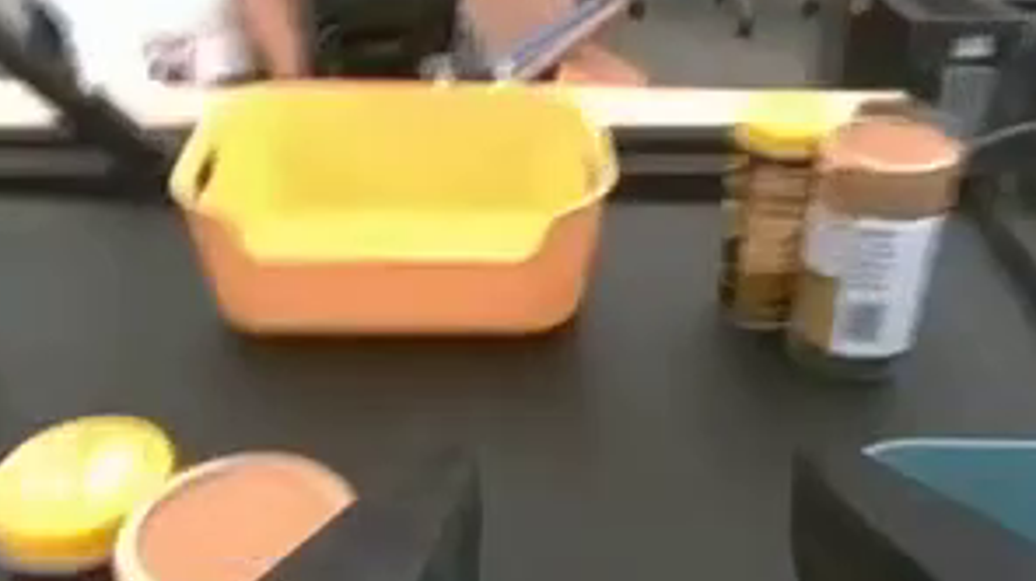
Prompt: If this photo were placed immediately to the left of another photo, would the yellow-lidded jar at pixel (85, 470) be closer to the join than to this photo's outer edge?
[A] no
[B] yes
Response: [A] no

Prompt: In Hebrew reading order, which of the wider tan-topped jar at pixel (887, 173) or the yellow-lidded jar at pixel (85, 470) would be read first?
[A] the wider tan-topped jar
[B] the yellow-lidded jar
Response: [A] the wider tan-topped jar

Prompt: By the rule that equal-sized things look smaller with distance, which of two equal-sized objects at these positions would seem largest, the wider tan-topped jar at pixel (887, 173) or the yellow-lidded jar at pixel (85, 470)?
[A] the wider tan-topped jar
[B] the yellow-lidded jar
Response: [B] the yellow-lidded jar

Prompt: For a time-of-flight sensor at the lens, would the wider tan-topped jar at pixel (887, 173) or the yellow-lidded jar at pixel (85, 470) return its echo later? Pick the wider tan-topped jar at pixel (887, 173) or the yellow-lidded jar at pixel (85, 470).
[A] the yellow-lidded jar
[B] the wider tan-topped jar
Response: [B] the wider tan-topped jar

